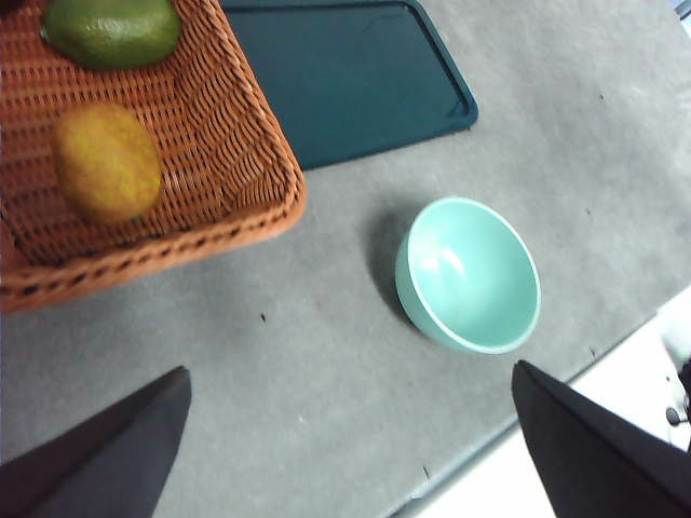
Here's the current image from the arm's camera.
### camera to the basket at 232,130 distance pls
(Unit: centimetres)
~33.4 cm

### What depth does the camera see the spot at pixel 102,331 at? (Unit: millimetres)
~293 mm

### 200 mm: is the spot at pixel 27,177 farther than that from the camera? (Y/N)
Y

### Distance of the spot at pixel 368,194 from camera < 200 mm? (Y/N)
N

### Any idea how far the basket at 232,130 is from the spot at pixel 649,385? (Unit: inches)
~17.8 in

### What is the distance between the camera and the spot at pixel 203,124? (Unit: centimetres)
~35.0 cm

